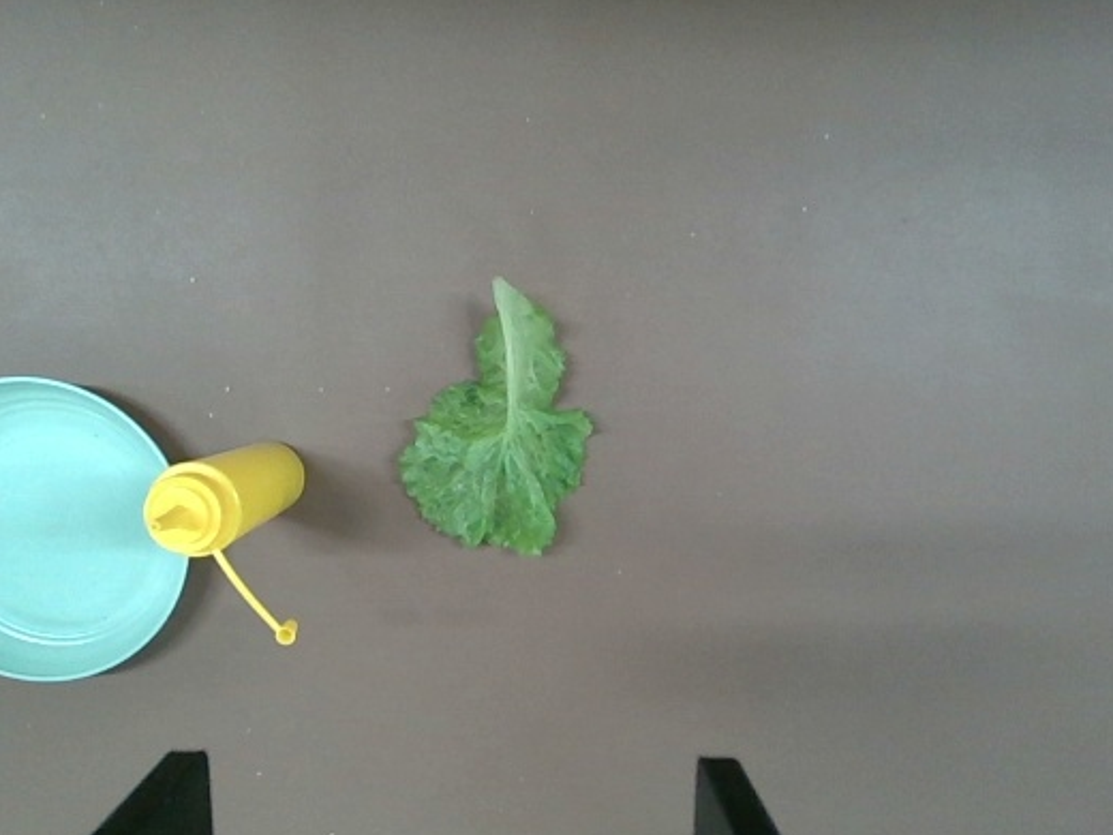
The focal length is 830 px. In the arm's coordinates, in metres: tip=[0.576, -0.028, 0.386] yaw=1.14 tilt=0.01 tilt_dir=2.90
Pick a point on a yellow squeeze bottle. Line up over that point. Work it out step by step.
Yellow squeeze bottle: at (206, 502)
Spot straight below the gripper: (493, 503)
Gap right in the picture ~ -0.134 m
Gap up in the picture ~ 0.023 m
Picture right, in the arm's axes = (cos(yaw), sin(yaw)) = (cos(1.14), sin(1.14)) = (0.418, 0.909)
Picture up, in the arm's axes = (-sin(yaw), cos(yaw)) = (-0.909, 0.418)
Move = gap right * picture right + gap up * picture up = -0.134 * (0.418, 0.909) + 0.023 * (-0.909, 0.418) = (-0.077, -0.112) m
Target = tip + move = (0.576, -0.028) + (-0.077, -0.112) = (0.499, -0.140) m
Length of the move = sqrt((-0.077)**2 + (-0.112)**2) = 0.136 m
Lined up before the move (within 0.02 m)? 0.136 >= 0.02, so no
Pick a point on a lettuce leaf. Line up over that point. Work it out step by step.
Lettuce leaf: at (493, 461)
Spot straight below the gripper: (493, 503)
Gap right in the picture ~ 0.000 m
Gap up in the picture ~ 0.028 m
Picture right, in the arm's axes = (cos(yaw), sin(yaw)) = (cos(1.14), sin(1.14)) = (0.418, 0.909)
Picture up, in the arm's axes = (-sin(yaw), cos(yaw)) = (-0.909, 0.418)
Move = gap right * picture right + gap up * picture up = 0.000 * (0.418, 0.909) + 0.028 * (-0.909, 0.418) = (-0.025, 0.012) m
Target = tip + move = (0.576, -0.028) + (-0.025, 0.012) = (0.551, -0.016) m
Length of the move = sqrt((-0.025)**2 + 0.012**2) = 0.028 m
Lined up before the move (within 0.02 m)? 0.028 >= 0.02, so no
